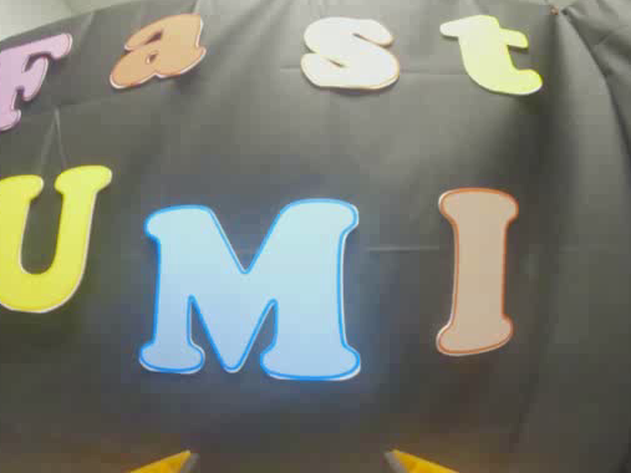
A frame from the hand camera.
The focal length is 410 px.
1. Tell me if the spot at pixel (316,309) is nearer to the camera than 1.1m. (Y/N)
Y
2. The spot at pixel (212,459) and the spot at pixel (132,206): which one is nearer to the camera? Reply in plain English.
The spot at pixel (212,459) is nearer.
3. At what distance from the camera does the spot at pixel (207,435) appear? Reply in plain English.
Looks like 0.574m.
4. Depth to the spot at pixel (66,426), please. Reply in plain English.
Estimated at 0.552m.
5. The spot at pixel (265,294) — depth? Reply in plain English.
Looks like 0.629m.
